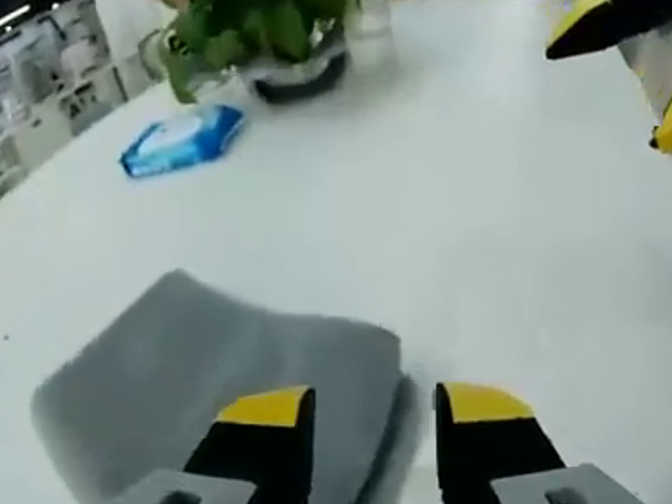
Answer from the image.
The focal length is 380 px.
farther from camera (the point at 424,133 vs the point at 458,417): point at 424,133
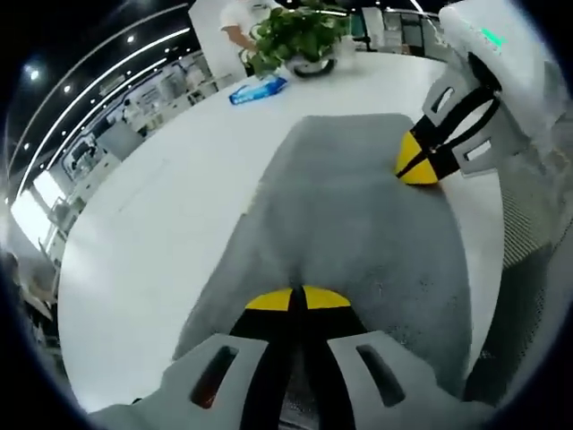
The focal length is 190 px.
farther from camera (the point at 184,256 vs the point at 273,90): point at 273,90
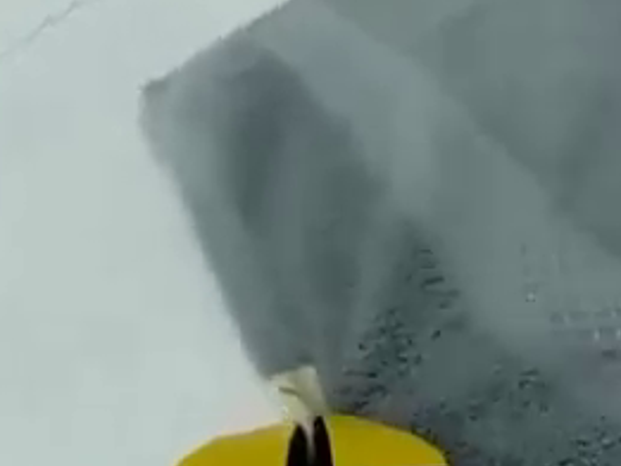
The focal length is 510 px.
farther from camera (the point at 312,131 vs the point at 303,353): point at 312,131
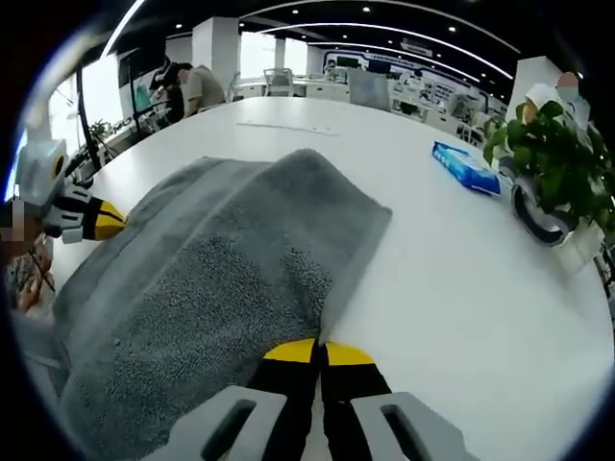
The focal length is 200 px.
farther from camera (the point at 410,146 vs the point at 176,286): point at 410,146
